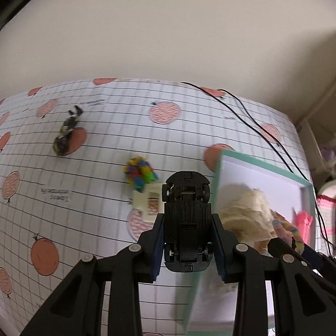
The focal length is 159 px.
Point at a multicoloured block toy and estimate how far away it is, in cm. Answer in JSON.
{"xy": [140, 174], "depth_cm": 22.0}
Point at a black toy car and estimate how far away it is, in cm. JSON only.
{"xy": [185, 219], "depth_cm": 10.6}
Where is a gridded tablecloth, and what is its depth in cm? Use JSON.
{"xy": [89, 181], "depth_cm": 22.7}
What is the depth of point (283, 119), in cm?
39.2
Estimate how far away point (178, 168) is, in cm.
26.5
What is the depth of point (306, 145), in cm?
42.9
